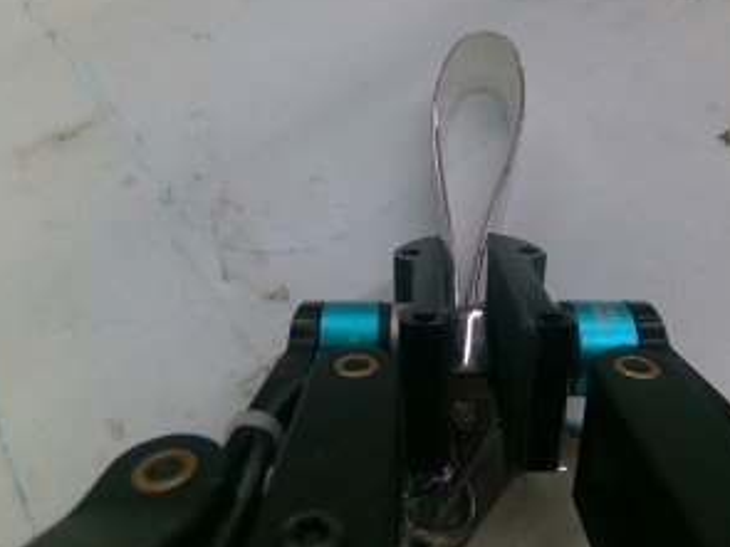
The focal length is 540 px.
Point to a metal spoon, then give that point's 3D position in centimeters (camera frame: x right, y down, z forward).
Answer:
[476,144], at (2.8, -3.3, 13.5)

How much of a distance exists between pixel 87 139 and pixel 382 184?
0.085 metres

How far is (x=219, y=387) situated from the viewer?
0.113 metres

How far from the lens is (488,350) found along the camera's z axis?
0.092 m

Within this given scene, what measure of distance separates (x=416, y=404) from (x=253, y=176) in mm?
82

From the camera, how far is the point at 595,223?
0.118 meters

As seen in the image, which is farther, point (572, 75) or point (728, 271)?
point (572, 75)

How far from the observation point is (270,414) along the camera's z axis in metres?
0.074

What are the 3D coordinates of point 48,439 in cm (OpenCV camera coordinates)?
(-6.3, 3.3, 11.3)

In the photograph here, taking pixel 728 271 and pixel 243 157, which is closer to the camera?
pixel 728 271

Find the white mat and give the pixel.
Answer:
[142, 132]

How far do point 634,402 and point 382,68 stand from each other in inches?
4.76

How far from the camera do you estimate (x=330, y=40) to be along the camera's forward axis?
16.3cm

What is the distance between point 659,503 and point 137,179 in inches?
5.43

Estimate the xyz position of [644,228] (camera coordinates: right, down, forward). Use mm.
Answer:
(63, -10, 115)

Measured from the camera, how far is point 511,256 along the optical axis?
0.303 ft

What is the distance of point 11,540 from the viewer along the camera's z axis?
0.344 ft

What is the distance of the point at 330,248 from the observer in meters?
0.126
